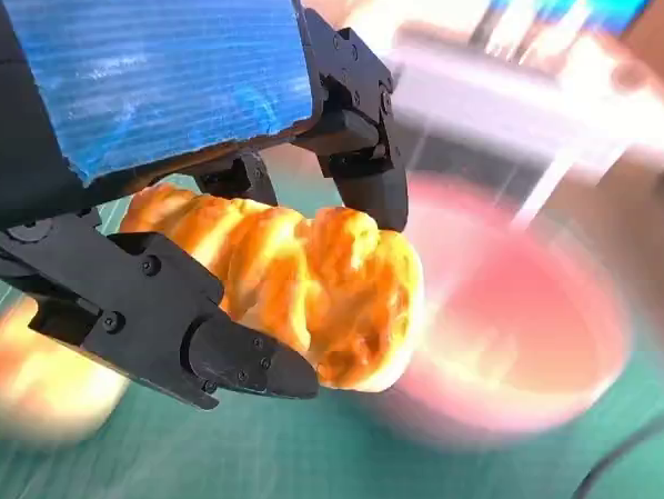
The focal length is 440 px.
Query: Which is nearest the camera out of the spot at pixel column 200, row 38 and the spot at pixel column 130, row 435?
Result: The spot at pixel column 200, row 38.
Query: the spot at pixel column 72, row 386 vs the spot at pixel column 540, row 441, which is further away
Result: The spot at pixel column 540, row 441.
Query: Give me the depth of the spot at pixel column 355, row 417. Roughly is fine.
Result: 30cm.
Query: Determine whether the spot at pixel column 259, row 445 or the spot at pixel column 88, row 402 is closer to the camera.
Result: The spot at pixel column 88, row 402.
